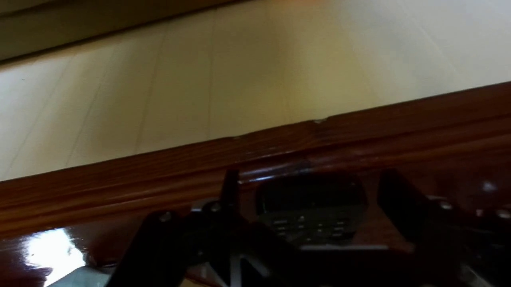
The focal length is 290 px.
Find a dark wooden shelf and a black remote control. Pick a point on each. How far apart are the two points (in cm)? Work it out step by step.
Dark wooden shelf: pixel (119, 191), depth ≈ 17.9 cm
Black remote control: pixel (315, 217), depth ≈ 16.3 cm
Gap in the image plane ≈ 11.7 cm
Depth gap = 17.9 - 16.3 = 1.6 cm
Straight-line distance = √(gap in the image plane² + depth gap²) = √(11.7² + 1.6²) = 11.8 cm
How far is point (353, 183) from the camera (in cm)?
15.8
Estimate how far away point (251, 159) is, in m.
0.170
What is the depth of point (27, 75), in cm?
47.2
